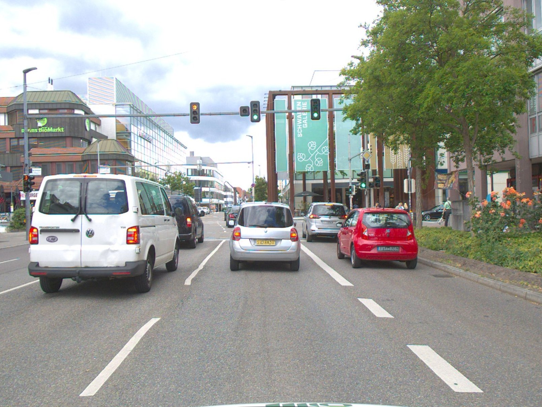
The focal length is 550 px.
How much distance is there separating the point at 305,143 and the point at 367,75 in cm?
4045

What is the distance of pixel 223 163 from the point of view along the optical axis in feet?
192

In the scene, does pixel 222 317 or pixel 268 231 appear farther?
pixel 268 231

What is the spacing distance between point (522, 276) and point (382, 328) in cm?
487

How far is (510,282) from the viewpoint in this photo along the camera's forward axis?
10243 millimetres

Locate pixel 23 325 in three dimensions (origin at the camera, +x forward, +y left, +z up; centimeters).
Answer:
(698, 312, -147)

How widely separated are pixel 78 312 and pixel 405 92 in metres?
12.4

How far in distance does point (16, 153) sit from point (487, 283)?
249ft

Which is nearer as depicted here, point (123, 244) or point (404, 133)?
point (123, 244)

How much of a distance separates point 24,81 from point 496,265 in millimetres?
24626

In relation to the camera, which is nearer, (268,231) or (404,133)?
(268,231)

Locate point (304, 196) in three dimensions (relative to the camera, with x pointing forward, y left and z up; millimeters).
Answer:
(73123, -4490, 907)

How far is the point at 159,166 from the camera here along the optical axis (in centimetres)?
5797

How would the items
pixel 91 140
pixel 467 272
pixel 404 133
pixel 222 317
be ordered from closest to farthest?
pixel 222 317 → pixel 467 272 → pixel 404 133 → pixel 91 140

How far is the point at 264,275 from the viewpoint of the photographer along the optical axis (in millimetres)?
12172

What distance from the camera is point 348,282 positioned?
1092cm

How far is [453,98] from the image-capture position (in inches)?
581

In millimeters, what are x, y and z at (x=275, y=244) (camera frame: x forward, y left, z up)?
(12334, -102, -882)

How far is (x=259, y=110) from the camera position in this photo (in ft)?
91.0

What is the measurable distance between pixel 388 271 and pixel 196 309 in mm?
5932

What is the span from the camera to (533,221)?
45.6 feet

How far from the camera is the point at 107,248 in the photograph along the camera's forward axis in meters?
8.81

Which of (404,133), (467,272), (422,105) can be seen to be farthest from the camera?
(404,133)
